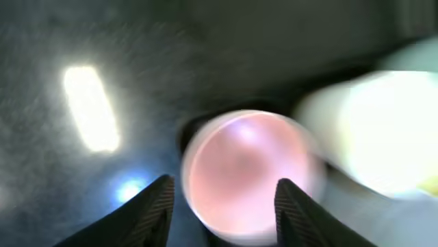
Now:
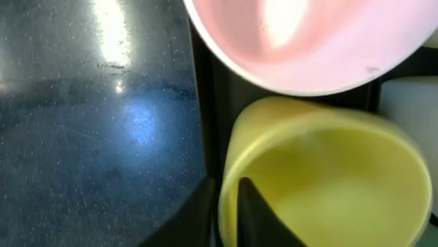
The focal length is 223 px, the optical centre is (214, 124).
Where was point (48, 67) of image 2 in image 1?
[81, 215]
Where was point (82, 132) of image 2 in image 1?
out of view
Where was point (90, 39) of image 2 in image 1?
[111, 189]
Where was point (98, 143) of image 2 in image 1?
out of view
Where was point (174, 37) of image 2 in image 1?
[170, 174]
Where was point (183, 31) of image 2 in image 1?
[175, 169]
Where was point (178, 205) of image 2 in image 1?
on the gripper
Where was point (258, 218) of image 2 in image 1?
on the gripper
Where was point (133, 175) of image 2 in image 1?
out of view
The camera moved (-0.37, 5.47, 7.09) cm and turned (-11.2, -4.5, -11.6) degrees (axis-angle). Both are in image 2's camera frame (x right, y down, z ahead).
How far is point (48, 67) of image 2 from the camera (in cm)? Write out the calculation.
Same point in image 1: (81, 215)
Lens distortion: small
Corrected for the turn = (81, 215) rotated by (11.2, 4.5, 11.6) degrees = (99, 141)
Disparity in y = 141 − 67 = 74 px
Pixels from centre = 141 − 124 = 17 px
Depth = (focal length × move down − pixels from centre × move ahead) / disparity = (223 × 5.47 − 17 × 7.09) / 74 = (1219.81 − 120.53) / 74 = 1099.28 / 74 = 14.9 cm
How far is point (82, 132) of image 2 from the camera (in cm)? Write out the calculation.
Same point in image 1: out of view, so can't triangulate
Depth ≈ 15.7 cm
